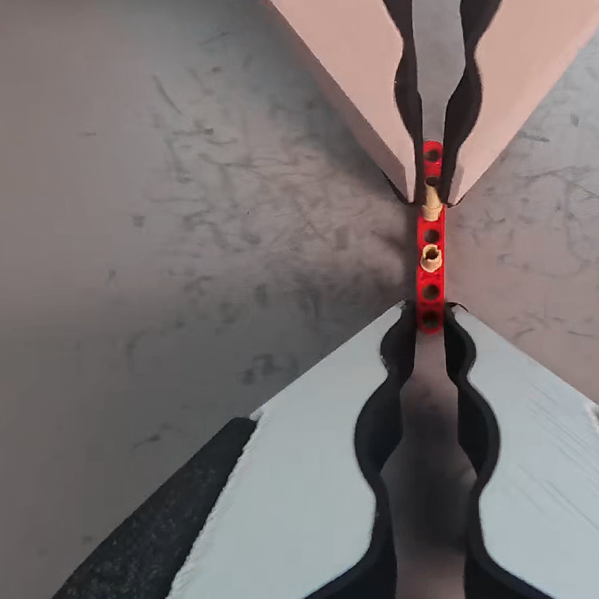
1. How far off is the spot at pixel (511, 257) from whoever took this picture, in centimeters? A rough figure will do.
15 centimeters
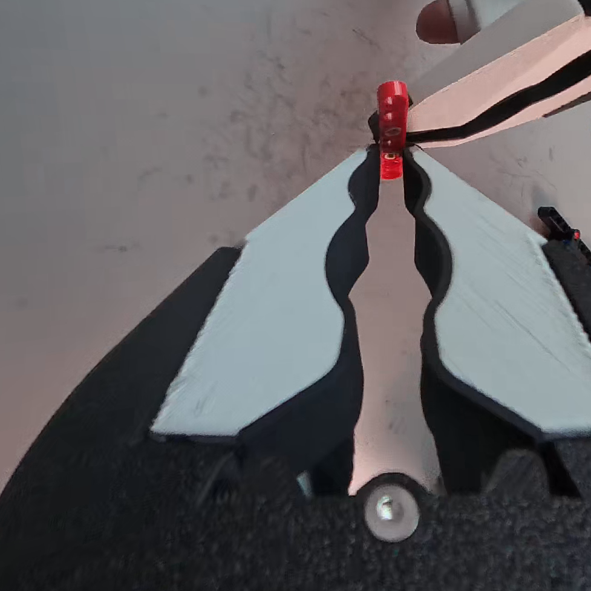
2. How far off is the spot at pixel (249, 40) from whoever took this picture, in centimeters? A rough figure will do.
18 centimeters
